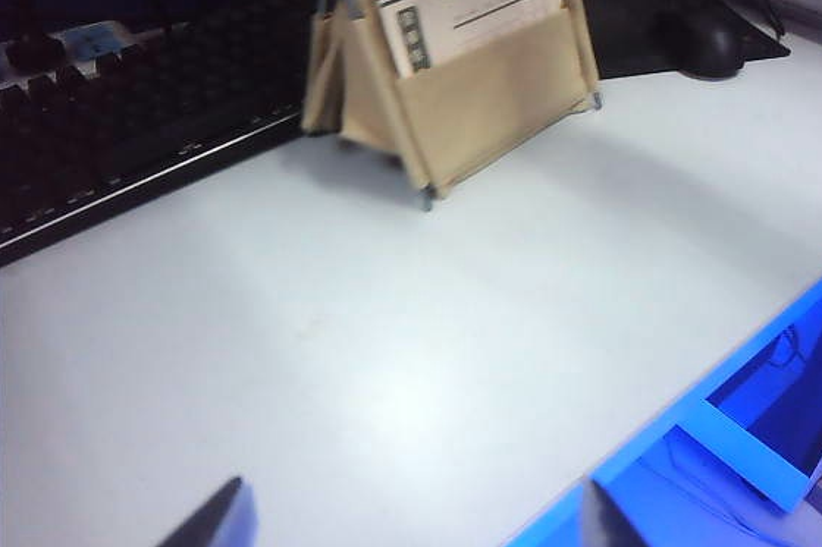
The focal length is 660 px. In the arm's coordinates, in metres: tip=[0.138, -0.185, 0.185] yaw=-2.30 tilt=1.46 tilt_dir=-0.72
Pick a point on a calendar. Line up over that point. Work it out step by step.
Calendar: pixel (460, 30)
Where the gripper would land: below the picture
Error right in the picture ≈ -0.010 m
Error up in the picture ≈ 0.344 m
Picture right, in the arm's axes = (cos(yaw), sin(yaw)) = (cos(-2.30), sin(-2.30)) = (-0.666, -0.746)
Picture up, in the arm's axes = (-sin(yaw), cos(yaw)) = (0.746, -0.666)
Move = error right × picture right + error up × picture up = -0.010 × (-0.666, -0.746) + 0.344 × (0.746, -0.666) = (0.263, -0.222) m
New position = tip + move = (0.138, -0.185) + (0.263, -0.222) = (0.401, -0.407) m
Distance to move = √(0.263² + (-0.222)²) = 0.344 m
Already lined up (within 0.02 m)? 0.344 ≥ 0.02, so no
